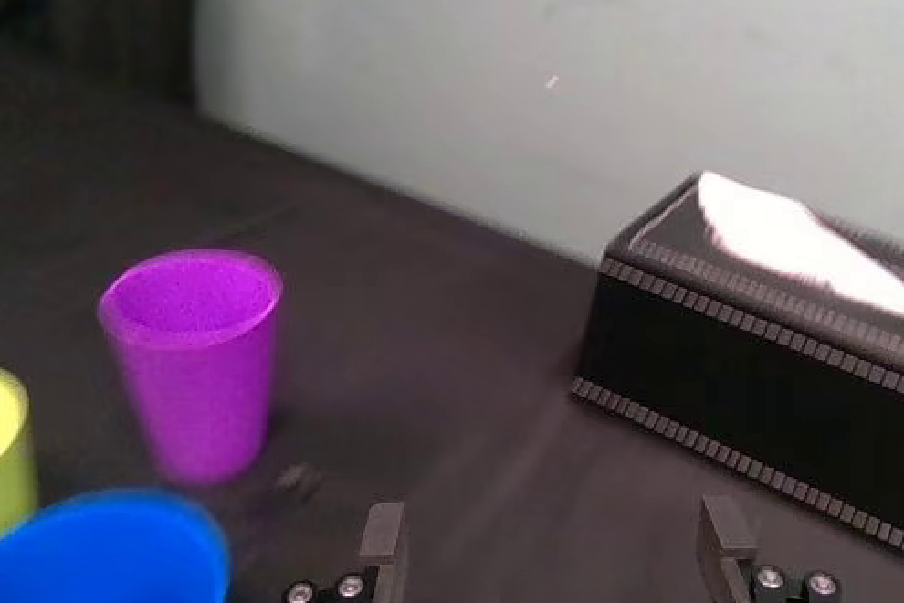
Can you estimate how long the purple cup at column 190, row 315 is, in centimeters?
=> approximately 9.9cm
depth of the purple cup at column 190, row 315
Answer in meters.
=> approximately 0.316m
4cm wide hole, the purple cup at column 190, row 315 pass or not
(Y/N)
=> N
